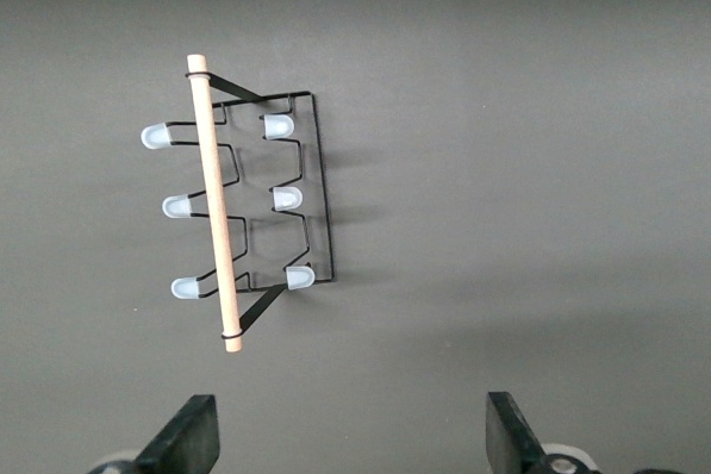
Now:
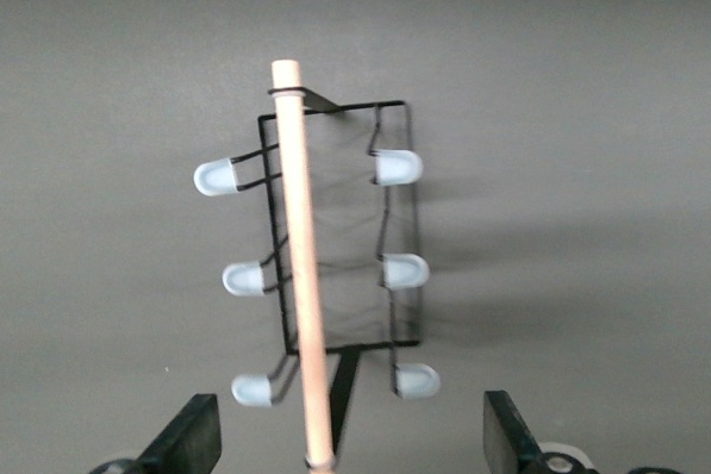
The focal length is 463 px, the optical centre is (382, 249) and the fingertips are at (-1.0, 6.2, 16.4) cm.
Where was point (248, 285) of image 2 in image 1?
[180, 209]
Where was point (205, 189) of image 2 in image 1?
[149, 145]
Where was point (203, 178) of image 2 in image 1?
[147, 137]
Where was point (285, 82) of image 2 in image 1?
[196, 69]
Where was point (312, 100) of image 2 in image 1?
[241, 93]
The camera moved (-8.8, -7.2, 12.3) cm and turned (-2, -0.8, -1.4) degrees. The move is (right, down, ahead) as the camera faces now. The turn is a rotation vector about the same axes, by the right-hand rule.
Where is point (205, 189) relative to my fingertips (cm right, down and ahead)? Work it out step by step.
Match in image 1: (149, 145)
Lens distortion: small
Without the rotation = (149, 145) rotated by (2, 0.8, 1.4) degrees = (158, 123)
Parallax in y = 123 - 189 = -66 px
Pixels from centre = 123 - 249 = -126 px
Depth = (focal length · move down - pixels from centre · move ahead) / parallax = (463 · (-7.2) - (-126) · 12.3) / (-66) = (-3333.6 - (-1549.8)) / (-66) = -1783.8 / (-66) = 27.0 cm
Right of the camera = (x - centre x) · depth / focal length = (205 - 382) · 27.0 / 463 = -10.3 cm
Down from the camera = (y - centre y) · depth / focal length = (189 - 249) · 27.0 / 463 = -3.5 cm
From the fingertips = (right, down, depth) - fingertips = (-10.3, -3.5, 27.0) - (-1.0, 6.2, 16.4) = (-9.3, -9.7, 10.6) cm
If I closed now, would that point be between the fingertips? no
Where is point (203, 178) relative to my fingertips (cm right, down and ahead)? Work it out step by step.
Match in image 1: (147, 137)
Lens distortion: small
Without the rotation = (147, 137) rotated by (2, 0.8, 1.4) degrees = (156, 115)
Parallax in y = 115 - 178 = -63 px
Pixels from centre = 115 - 249 = -134 px
Depth = (focal length · move down - pixels from centre · move ahead) / parallax = (463 · (-7.2) - (-134) · 12.3) / (-63) = (-3333.6 - (-1648.2)) / (-63) = -1685.4 / (-63) = 26.8 cm
Right of the camera = (x - centre x) · depth / focal length = (203 - 382) · 26.8 / 463 = -10.4 cm
Down from the camera = (y - centre y) · depth / focal length = (178 - 249) · 26.8 / 463 = -4.1 cm
From the fingertips = (right, down, depth) - fingertips = (-10.4, -4.1, 26.8) - (-1.0, 6.2, 16.4) = (-9.4, -10.3, 10.4) cm
If I closed now, would that point be between the fingertips? no
